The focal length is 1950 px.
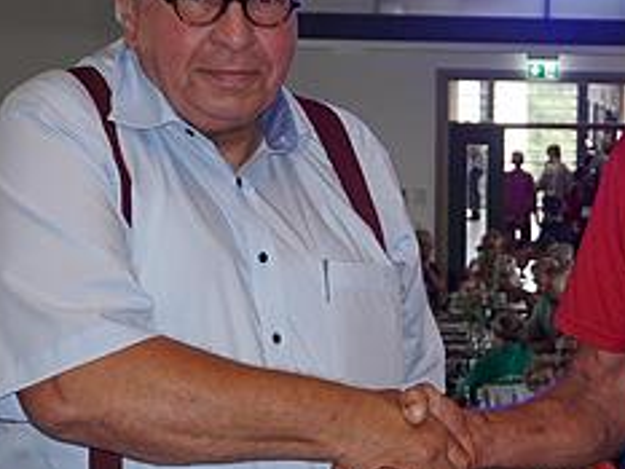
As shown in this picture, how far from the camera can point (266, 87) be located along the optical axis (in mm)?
2106

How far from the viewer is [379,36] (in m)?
18.0

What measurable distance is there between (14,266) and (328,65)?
1905cm

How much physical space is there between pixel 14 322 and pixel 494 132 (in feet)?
64.0

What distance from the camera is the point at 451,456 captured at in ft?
6.88

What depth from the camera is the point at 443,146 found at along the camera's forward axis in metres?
21.0

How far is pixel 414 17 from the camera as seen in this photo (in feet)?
60.0

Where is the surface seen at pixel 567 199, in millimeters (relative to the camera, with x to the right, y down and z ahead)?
(2632, -371, 20110)

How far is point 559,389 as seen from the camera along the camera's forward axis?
252 centimetres

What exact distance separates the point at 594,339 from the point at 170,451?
2.55ft

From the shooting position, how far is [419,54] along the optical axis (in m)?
20.8

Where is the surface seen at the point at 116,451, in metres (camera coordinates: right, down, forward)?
(-0.19, 0.21, 1.93)

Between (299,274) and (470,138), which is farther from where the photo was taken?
(470,138)

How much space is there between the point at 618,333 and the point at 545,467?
20 cm

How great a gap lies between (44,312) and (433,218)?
62.9 ft

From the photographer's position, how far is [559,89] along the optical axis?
2152 cm

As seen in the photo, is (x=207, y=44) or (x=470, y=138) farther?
(x=470, y=138)

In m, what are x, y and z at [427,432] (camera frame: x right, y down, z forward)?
(0.12, 0.21, 2.05)

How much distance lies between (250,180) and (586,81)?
750 inches

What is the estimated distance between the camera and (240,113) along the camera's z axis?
2.10 meters
